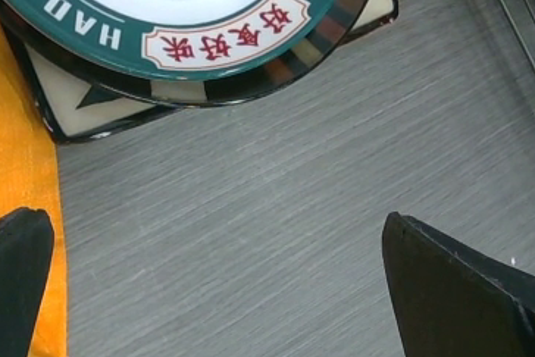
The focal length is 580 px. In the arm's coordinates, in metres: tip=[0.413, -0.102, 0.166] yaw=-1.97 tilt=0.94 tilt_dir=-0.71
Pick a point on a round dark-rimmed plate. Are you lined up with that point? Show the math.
Round dark-rimmed plate: pixel (268, 77)
Spot straight below the gripper: (104, 190)
Offset right in the image: about 0.072 m
Offset up in the image: about 0.055 m
Image right, in the arm's axes = (cos(yaw), sin(yaw)) = (cos(-1.97), sin(-1.97)) = (-0.389, -0.921)
Image up, in the arm's axes = (-sin(yaw), cos(yaw)) = (0.921, -0.389)
Move = offset right * image right + offset up * image up = 0.072 * (-0.389, -0.921) + 0.055 * (0.921, -0.389) = (0.023, -0.088) m
New position = tip + move = (0.413, -0.102) + (0.023, -0.088) = (0.436, -0.190) m
Length of the move = sqrt(0.023^2 + (-0.088)^2) = 0.091 m
Lined up (within 0.02 m)? 0.091 >= 0.02, so no
